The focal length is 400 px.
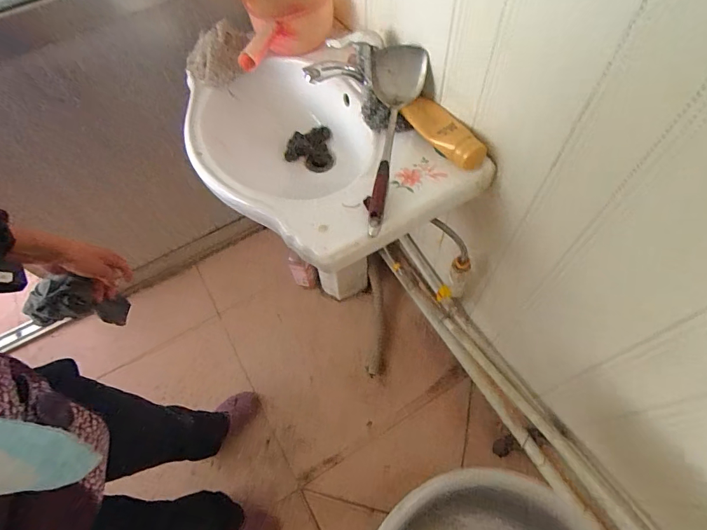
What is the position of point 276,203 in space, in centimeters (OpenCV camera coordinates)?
(-12.2, -9.7, 63.4)

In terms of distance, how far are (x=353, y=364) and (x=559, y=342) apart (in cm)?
65.7

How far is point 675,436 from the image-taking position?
1.934 feet

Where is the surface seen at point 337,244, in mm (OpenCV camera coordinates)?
(-24, -31, 591)

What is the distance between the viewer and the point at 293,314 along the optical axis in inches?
52.77

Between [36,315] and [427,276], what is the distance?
33.14 inches

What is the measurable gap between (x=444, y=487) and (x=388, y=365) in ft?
2.438

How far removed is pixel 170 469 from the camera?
110.5cm

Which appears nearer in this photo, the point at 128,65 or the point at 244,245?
the point at 128,65

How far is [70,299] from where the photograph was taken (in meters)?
0.591

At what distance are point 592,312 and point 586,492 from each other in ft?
1.445

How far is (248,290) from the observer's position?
1.388 m

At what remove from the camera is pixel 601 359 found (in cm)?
66.3

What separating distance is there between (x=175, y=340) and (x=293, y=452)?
1.682 ft

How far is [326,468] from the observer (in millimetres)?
1135

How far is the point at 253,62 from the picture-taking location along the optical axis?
663mm

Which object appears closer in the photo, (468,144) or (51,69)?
(468,144)

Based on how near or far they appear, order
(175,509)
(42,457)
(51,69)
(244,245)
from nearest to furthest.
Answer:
(42,457)
(51,69)
(175,509)
(244,245)

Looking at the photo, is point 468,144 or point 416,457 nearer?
point 468,144

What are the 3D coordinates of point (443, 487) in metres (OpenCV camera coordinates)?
(0.114, 0.283, 0.507)

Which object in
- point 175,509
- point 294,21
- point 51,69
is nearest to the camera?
point 294,21

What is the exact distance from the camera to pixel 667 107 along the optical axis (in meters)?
0.456

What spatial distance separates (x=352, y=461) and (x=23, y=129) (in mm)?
1151
